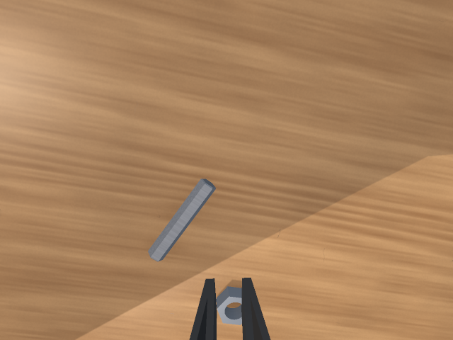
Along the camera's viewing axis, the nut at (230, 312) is 16.6 centimetres out.
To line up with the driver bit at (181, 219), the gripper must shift left.
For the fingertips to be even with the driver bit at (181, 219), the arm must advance 4.7 centimetres.
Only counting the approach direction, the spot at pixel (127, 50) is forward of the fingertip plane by 7.8 centimetres.
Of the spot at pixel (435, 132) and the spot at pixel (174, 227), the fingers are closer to the spot at pixel (174, 227).
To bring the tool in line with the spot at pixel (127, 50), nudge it left.
